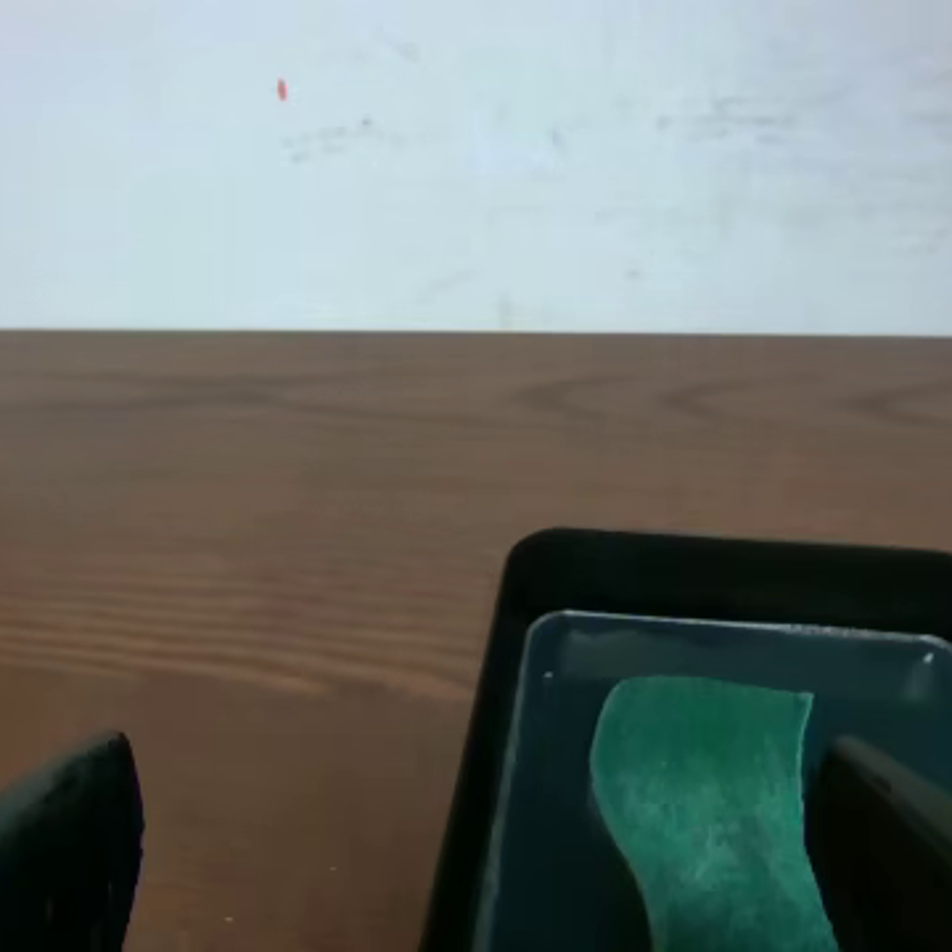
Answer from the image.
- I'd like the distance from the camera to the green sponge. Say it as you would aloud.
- twenty-six centimetres
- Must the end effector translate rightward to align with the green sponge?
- yes
